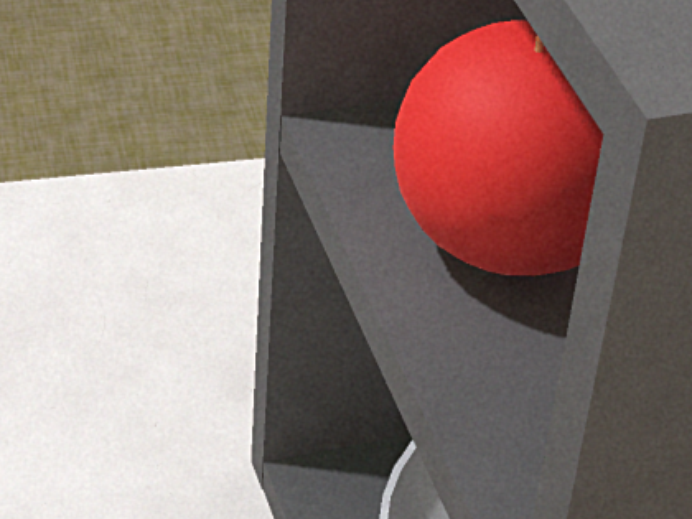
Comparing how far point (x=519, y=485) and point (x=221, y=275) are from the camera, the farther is point (x=221, y=275).
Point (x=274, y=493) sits 81.4 cm from the camera.
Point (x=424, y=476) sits 77.3 cm from the camera.
